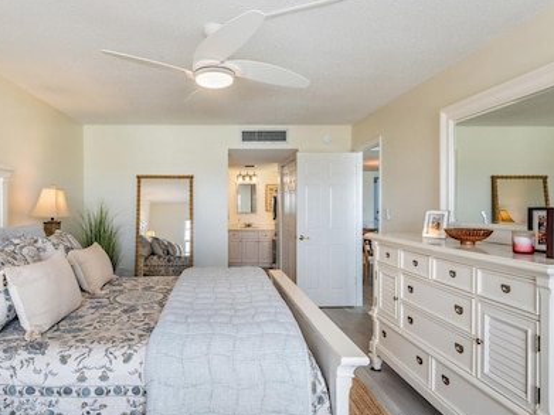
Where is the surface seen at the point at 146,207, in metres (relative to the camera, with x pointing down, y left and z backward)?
(-0.01, 1.86, -4.61)

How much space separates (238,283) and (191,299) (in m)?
0.45

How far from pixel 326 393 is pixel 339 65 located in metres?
2.39

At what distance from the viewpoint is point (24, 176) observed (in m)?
3.01

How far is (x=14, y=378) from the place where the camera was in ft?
4.02

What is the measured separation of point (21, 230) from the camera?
7.69ft

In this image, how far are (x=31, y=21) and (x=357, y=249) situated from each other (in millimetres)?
4352

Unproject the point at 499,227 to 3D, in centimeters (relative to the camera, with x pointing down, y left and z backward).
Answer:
(13, -143, -261)

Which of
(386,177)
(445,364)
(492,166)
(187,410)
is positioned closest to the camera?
(187,410)

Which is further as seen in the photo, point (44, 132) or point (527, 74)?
point (44, 132)

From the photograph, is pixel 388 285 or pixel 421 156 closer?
pixel 388 285

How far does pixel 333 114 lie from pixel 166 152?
2251 millimetres

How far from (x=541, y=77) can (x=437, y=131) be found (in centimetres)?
103

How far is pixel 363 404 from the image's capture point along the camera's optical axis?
2509 mm

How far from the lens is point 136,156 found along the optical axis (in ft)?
15.0

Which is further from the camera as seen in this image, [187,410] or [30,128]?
[30,128]

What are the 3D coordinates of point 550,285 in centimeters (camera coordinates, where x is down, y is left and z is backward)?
(32, -109, -165)

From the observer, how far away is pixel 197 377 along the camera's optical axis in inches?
52.5

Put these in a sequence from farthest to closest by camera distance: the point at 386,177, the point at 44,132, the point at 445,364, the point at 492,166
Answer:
the point at 386,177 > the point at 44,132 > the point at 492,166 > the point at 445,364

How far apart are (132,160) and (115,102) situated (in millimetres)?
1208

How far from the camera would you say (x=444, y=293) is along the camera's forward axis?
2.30 m

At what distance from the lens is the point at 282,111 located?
4.19 m

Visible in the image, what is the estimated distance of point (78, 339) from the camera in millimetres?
1437
